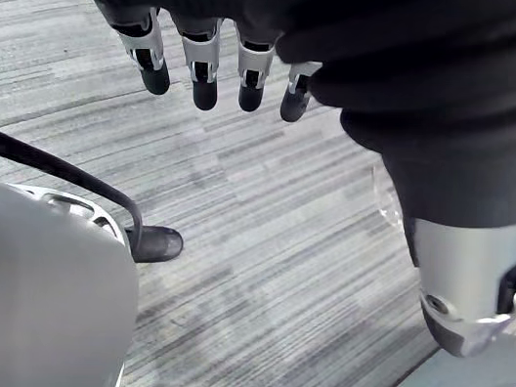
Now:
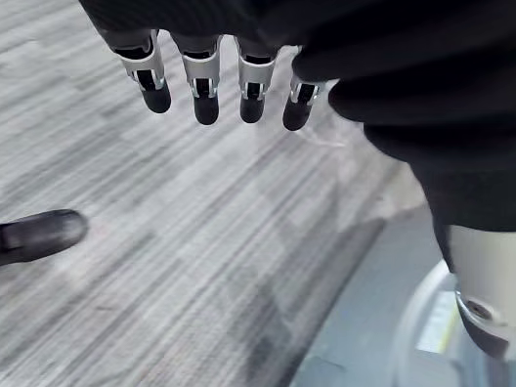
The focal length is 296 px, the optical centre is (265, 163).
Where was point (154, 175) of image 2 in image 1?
[245, 217]
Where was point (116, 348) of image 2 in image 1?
[176, 363]
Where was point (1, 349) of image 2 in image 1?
hidden
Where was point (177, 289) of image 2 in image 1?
[237, 329]
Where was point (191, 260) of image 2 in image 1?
[255, 305]
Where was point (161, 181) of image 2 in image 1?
[249, 224]
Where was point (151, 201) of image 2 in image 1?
[237, 240]
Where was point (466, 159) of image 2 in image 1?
on the gripper
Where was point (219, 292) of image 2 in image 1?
[271, 346]
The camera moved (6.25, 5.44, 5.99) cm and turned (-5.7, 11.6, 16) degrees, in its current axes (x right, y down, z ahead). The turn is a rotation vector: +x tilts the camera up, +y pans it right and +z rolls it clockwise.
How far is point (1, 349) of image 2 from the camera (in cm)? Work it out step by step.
Match in image 1: hidden, so can't triangulate
Depth ≈ 40.5 cm
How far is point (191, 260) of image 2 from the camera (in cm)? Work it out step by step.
Match in image 1: (255, 305)
Lens distortion: small
Without the rotation = (255, 305) rotated by (5.7, -11.6, -16) degrees = (231, 278)
Disparity in x = 231 − 191 = 40 px
Pixels from centre = 231 − 265 = -34 px
Depth = (focal length × move right − pixels from centre × move ahead) ÷ disparity = (296 × 6.25 − (-34) × 5.99) ÷ 40 = (1850 − (-203.66)) ÷ 40 = 2053.66 ÷ 40 = 51.3 cm
